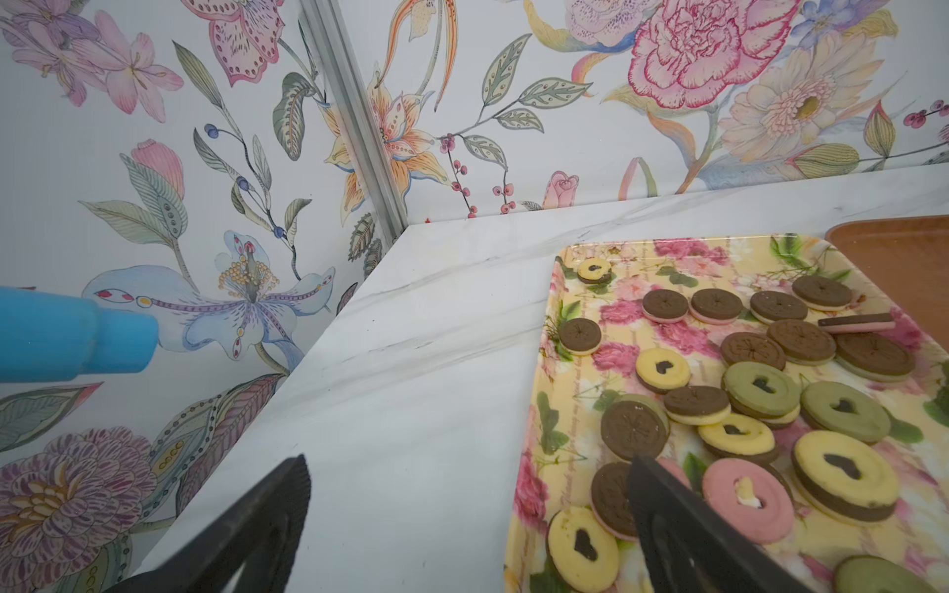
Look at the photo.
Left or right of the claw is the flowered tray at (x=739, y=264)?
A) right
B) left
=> A) right
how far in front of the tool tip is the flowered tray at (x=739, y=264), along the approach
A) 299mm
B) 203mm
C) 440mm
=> B) 203mm
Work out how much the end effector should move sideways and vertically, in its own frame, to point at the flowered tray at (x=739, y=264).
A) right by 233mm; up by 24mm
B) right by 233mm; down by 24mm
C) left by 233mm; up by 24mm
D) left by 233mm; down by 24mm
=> B) right by 233mm; down by 24mm
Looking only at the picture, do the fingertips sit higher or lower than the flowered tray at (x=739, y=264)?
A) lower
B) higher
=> A) lower
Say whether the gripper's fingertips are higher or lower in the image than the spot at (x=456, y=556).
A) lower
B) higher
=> B) higher
